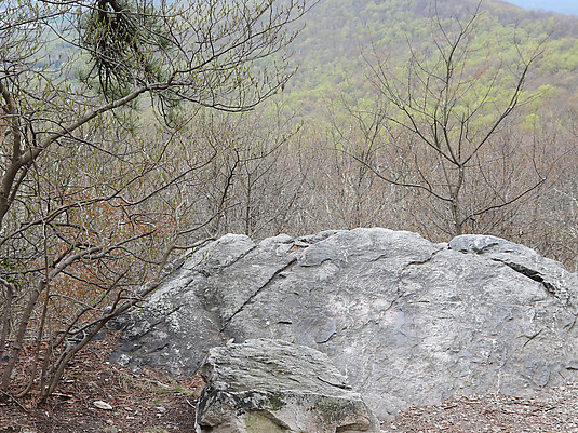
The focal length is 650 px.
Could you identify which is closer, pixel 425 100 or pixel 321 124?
pixel 425 100

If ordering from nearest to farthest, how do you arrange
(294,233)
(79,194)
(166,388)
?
(79,194), (166,388), (294,233)

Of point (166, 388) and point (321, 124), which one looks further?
point (321, 124)

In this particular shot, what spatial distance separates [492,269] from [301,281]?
6.49 feet

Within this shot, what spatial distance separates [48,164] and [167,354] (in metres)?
2.31

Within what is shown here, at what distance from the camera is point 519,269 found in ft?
22.2

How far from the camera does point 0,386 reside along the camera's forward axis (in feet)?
15.6

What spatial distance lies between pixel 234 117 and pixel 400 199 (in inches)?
168

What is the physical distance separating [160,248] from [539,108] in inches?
597

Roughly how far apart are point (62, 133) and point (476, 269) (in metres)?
4.53

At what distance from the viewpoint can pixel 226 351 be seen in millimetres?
4947

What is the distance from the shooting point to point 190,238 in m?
9.82

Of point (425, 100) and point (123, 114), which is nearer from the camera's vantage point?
point (123, 114)

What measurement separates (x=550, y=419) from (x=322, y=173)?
961cm

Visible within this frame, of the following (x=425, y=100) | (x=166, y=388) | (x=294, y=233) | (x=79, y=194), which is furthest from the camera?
(x=294, y=233)

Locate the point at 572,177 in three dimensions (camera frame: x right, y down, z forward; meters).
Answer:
(7.52, -1.04, 17.31)

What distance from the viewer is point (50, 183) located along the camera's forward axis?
4.33 metres

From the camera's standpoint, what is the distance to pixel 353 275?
666 cm

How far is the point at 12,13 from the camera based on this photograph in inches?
169

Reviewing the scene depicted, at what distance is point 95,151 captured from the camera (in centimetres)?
444

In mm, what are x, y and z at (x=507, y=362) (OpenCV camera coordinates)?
(2038, 1362, 6087)

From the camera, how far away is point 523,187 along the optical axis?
1293 centimetres

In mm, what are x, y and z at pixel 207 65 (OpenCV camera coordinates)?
(-582, -1085, 4632)
